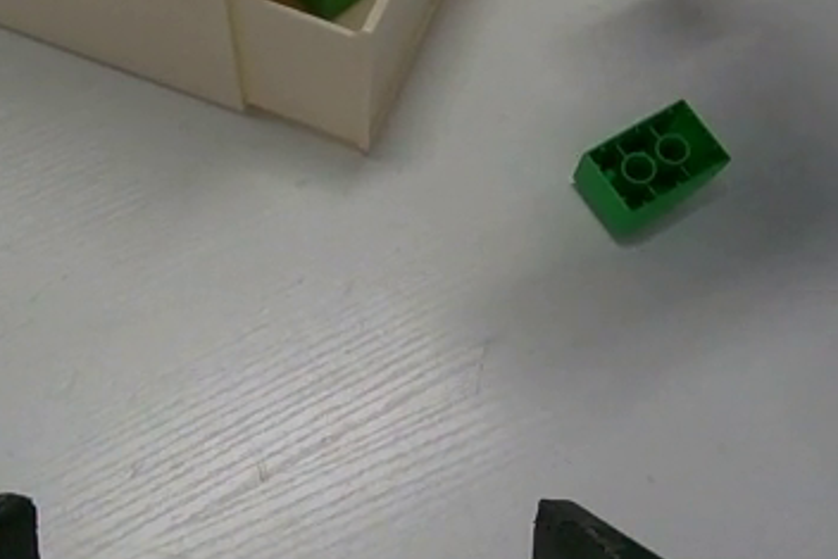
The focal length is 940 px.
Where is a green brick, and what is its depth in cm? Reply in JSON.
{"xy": [660, 160], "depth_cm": 35.9}
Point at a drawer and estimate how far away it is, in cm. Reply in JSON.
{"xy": [317, 72], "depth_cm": 34.4}
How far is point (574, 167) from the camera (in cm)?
38.2
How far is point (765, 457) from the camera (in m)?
0.349
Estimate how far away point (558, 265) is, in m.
0.371
